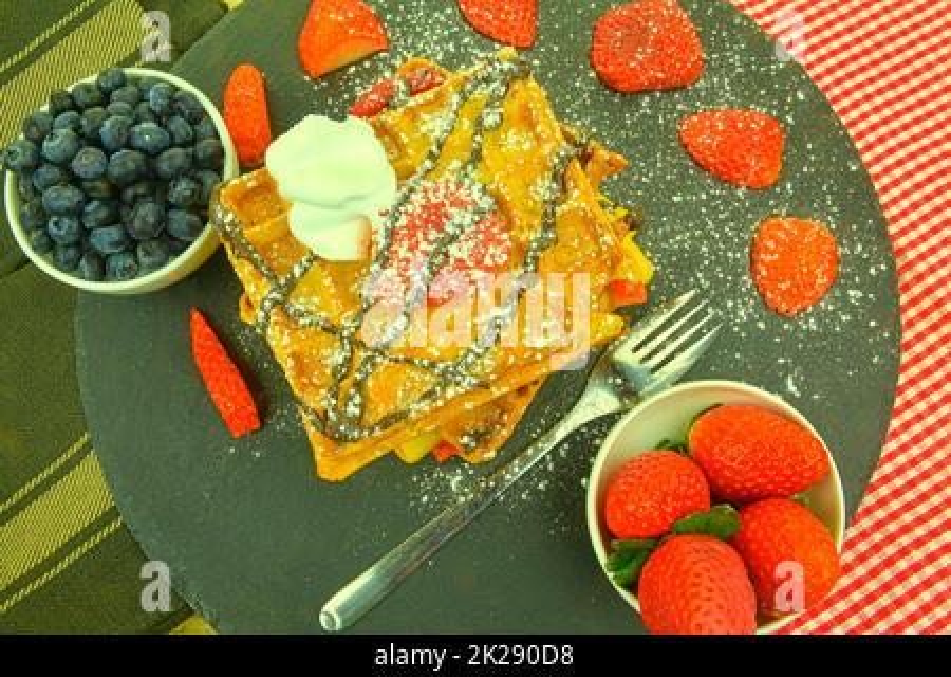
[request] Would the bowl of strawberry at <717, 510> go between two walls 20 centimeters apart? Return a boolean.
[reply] true
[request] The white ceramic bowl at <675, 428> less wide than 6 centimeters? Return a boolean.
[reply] false
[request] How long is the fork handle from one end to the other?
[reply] around 12.4 centimeters
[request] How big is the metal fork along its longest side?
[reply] Around 18.9 centimeters long.
